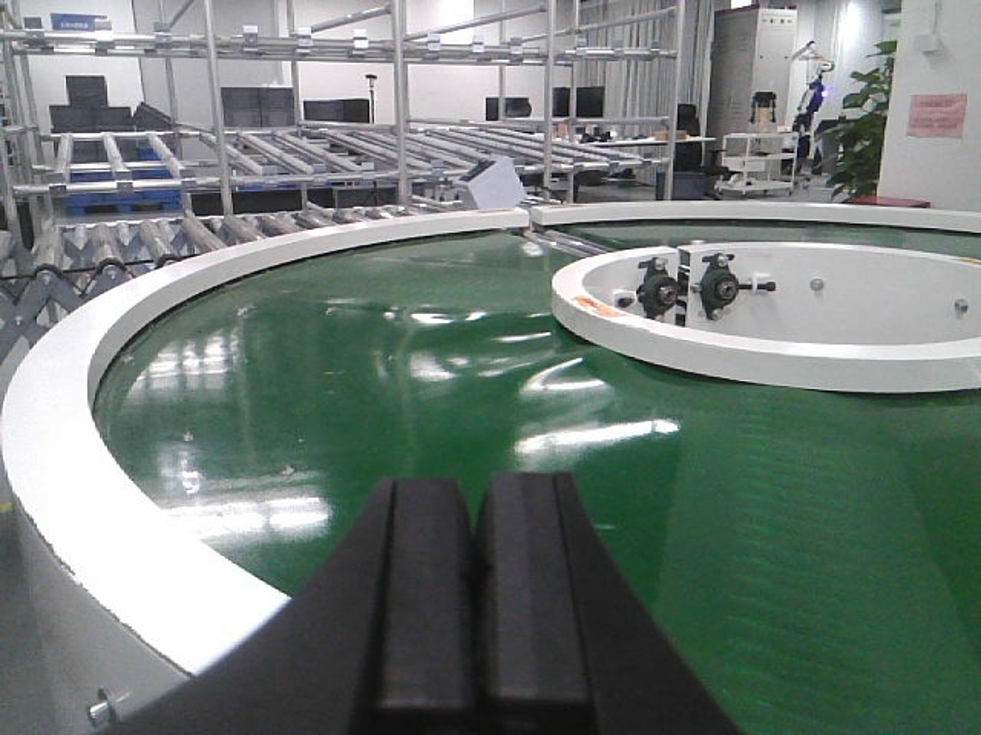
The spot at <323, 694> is 8 in above the floor.
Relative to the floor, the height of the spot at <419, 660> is 8 in.
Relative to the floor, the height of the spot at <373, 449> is 0 in.
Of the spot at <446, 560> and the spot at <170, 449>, the spot at <446, 560> is higher.
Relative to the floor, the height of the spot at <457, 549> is 8 in.
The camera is 10 in above the floor.
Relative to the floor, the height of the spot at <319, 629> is 8 in.
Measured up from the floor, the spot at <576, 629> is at 8 in.
